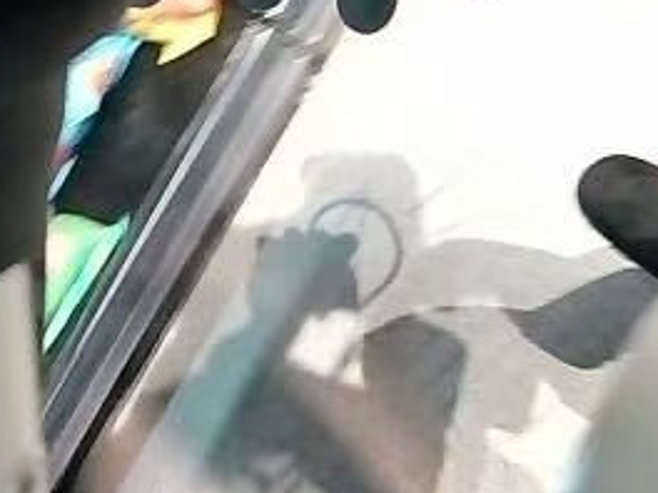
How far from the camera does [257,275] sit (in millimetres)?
687

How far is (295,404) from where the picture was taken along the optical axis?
68.4 cm

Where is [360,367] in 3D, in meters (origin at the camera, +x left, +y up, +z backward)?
(-0.025, -0.099, -0.669)

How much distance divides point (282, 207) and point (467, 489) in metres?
0.266

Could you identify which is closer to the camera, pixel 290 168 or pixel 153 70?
pixel 153 70

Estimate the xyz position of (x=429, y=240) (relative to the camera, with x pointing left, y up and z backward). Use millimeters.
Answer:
(-81, 6, -652)

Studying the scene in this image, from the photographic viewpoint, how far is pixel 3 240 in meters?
0.064

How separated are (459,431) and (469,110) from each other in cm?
25.3

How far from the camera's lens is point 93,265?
54.7 cm

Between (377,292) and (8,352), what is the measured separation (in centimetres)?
59.7

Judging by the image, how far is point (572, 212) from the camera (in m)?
0.618

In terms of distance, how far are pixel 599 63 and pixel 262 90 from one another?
0.255 meters

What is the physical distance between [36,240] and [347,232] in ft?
1.964

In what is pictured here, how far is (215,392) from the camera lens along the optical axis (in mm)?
698

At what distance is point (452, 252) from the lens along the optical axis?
64.9cm

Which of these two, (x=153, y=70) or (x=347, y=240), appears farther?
(x=347, y=240)

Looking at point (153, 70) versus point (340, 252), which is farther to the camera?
point (340, 252)

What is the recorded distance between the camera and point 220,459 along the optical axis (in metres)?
0.698

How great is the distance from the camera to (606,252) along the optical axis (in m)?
0.612

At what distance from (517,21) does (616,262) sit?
0.197m

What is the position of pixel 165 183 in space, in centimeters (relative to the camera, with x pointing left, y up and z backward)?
(11.5, 4.5, -54.4)
